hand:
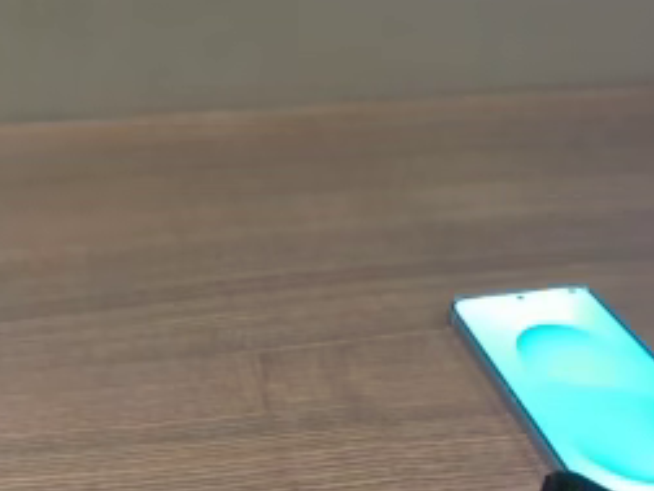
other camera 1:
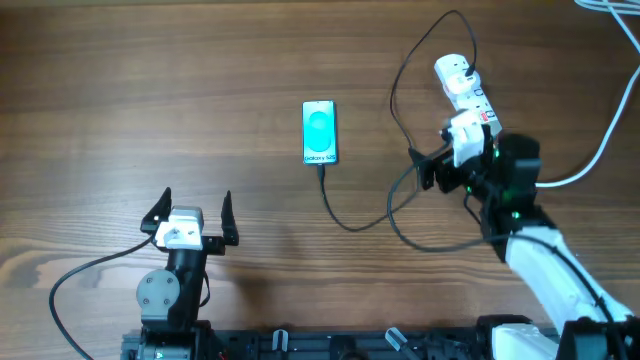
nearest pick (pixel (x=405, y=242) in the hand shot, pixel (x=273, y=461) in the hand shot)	pixel (x=273, y=461) in the hand shot
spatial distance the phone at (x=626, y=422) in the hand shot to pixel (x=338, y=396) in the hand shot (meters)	0.109
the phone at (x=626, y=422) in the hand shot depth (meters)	0.360
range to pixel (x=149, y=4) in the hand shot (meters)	0.566
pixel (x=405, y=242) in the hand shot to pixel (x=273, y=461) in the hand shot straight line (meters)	0.178
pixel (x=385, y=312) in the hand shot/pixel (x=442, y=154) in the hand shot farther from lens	pixel (x=442, y=154) in the hand shot
